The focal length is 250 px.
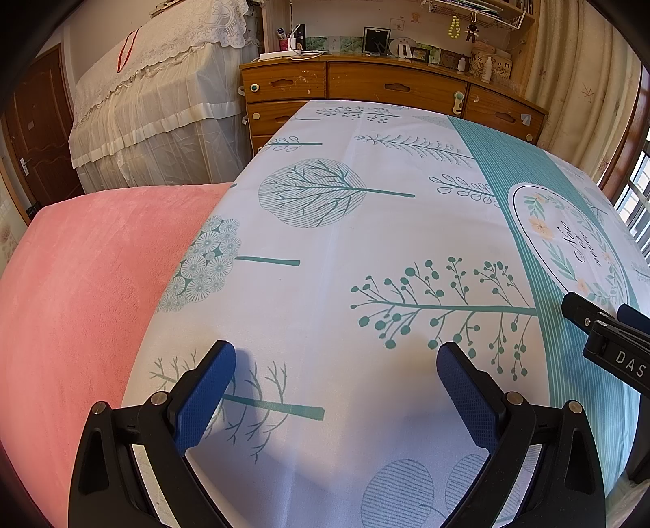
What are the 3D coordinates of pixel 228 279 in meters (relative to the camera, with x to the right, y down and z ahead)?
(-0.064, 0.002, 0.140)

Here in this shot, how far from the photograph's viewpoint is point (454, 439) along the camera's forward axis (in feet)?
0.289

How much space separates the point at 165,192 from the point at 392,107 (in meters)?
0.478

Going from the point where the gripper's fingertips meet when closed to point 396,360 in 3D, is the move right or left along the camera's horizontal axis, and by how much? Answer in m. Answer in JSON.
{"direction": "right", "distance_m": 0.030}

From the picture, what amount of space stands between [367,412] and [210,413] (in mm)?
66

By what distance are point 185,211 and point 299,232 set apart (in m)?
0.331

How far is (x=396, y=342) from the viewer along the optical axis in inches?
4.69

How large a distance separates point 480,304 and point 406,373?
65 millimetres

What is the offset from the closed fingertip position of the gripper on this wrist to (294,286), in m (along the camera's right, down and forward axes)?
(-0.022, -0.029, 0.008)

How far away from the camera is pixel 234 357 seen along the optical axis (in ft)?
0.347

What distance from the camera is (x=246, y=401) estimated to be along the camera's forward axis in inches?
3.93

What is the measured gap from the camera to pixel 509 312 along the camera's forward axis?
12.7 centimetres

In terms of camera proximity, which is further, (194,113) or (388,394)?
(194,113)

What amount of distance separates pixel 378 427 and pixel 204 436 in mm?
81

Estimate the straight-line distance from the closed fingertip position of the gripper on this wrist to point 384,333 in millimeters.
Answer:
27

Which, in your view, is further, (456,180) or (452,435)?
(456,180)

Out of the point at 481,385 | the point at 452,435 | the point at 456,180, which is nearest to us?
the point at 481,385

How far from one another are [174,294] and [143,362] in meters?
0.047

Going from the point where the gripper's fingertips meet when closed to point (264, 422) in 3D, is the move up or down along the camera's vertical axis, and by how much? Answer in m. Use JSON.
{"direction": "down", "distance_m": 0.030}

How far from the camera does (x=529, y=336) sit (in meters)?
0.116

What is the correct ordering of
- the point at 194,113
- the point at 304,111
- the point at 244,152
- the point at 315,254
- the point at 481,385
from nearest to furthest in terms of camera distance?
the point at 481,385
the point at 315,254
the point at 304,111
the point at 194,113
the point at 244,152

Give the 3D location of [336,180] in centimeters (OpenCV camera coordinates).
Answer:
(0.1, -8.3, 20.3)

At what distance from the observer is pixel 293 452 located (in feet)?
0.286

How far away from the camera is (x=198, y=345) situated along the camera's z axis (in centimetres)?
11.5

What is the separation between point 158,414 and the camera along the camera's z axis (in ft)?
0.167

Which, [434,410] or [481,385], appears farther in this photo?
[434,410]

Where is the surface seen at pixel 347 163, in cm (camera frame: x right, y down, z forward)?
(1.2, -10.9, 22.3)
